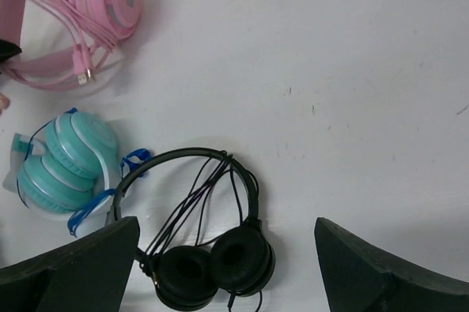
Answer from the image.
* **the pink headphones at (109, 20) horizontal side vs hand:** Left.
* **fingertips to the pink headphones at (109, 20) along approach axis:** 0.341 m.
